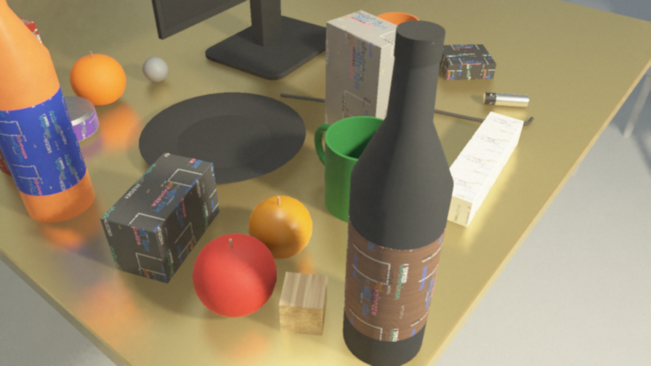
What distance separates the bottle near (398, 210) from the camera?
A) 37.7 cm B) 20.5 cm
A
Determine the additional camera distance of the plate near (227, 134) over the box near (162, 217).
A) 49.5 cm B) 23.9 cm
B
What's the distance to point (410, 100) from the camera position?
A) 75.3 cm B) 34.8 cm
B
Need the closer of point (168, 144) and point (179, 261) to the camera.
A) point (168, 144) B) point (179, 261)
B
